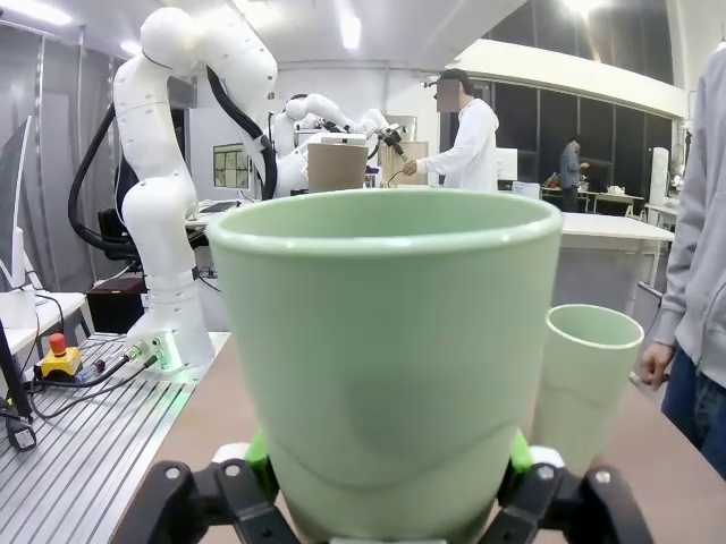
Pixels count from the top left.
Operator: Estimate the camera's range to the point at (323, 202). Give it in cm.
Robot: 12.0 cm
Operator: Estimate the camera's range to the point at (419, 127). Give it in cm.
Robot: 594.7 cm
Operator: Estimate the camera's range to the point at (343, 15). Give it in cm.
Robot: 371.9 cm
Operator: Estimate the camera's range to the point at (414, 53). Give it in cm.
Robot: 503.8 cm
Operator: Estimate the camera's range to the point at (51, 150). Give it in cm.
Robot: 276.9 cm
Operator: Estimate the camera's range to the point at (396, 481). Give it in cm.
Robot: 7.5 cm
